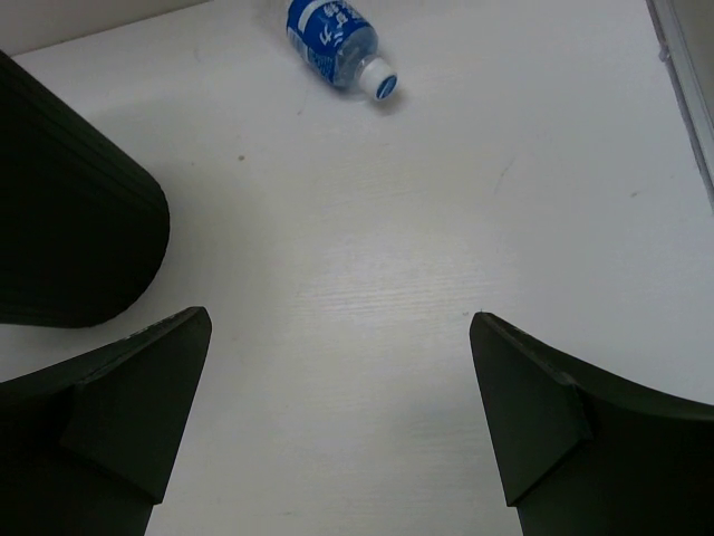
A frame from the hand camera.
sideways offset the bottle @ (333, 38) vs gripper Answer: Probably 1.7 centimetres to the left.
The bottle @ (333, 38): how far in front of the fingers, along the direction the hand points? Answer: About 32.0 centimetres, forward only.
